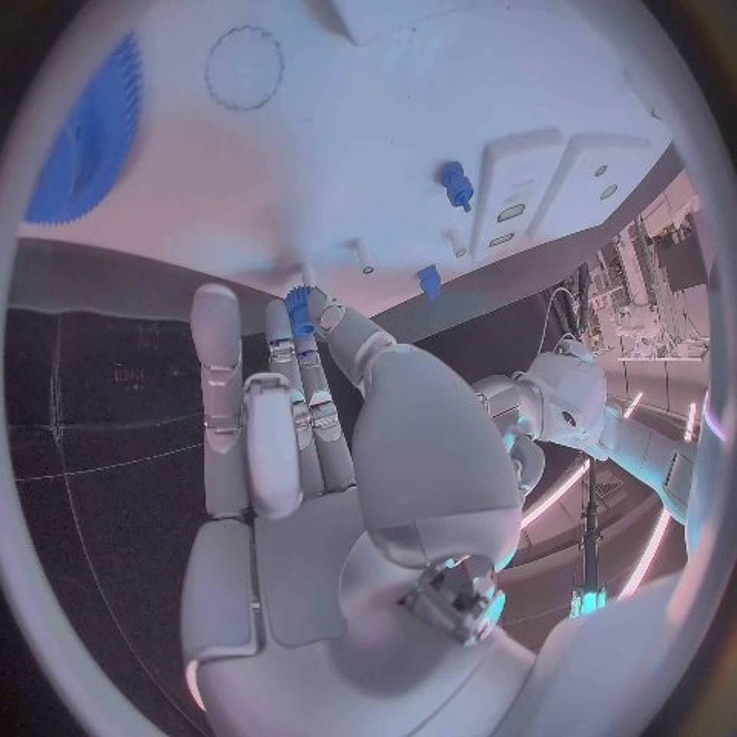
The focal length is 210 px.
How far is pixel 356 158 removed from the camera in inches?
2.78

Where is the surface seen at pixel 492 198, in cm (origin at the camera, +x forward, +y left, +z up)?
(9.8, -8.1, 8.5)

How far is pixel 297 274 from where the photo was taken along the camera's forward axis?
0.138 meters

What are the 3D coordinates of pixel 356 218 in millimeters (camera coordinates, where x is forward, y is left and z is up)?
(106, 3, 68)

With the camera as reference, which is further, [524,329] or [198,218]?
[524,329]

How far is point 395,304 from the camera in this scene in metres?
0.267

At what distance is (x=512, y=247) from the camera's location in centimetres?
17.1

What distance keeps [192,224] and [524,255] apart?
32.7 cm

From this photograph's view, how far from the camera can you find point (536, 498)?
86.0cm

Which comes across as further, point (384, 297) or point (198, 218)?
point (384, 297)

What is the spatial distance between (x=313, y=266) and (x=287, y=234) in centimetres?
3.7

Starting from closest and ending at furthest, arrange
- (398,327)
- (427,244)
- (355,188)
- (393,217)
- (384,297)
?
1. (355,188)
2. (393,217)
3. (427,244)
4. (384,297)
5. (398,327)

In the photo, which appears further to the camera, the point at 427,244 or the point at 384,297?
the point at 384,297

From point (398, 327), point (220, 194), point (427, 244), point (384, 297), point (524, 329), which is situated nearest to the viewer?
point (220, 194)

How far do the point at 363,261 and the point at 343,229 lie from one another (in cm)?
2.1

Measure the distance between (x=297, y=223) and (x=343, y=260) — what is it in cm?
5.1

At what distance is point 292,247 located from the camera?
4.37 inches

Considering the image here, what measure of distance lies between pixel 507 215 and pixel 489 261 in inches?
4.03

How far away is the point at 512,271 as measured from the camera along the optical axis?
251 mm

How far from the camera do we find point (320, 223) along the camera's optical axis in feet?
0.329

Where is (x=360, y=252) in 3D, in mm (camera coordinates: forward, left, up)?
(127, 1, 60)

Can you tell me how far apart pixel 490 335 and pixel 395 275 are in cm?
59.7

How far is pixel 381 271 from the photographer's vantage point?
0.173 meters
